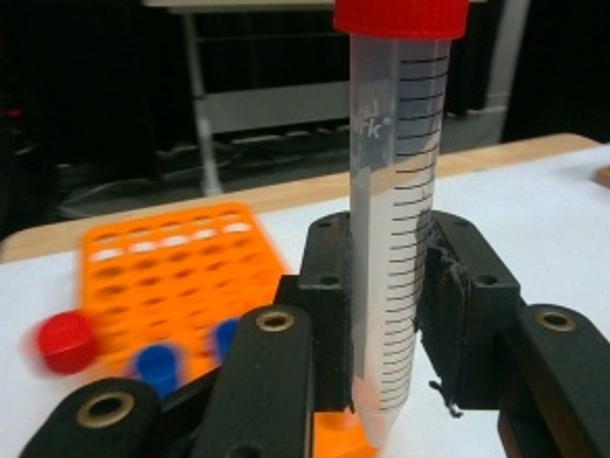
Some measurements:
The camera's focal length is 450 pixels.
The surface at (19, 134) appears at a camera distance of 172 centimeters.
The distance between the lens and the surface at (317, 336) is 8 centimeters.
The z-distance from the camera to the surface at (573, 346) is 6 centimeters.
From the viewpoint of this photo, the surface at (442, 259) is 9 centimeters away.
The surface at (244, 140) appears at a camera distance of 230 centimeters.
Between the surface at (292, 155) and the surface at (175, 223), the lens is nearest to the surface at (175, 223).
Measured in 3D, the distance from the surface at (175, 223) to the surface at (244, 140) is 200 centimeters.
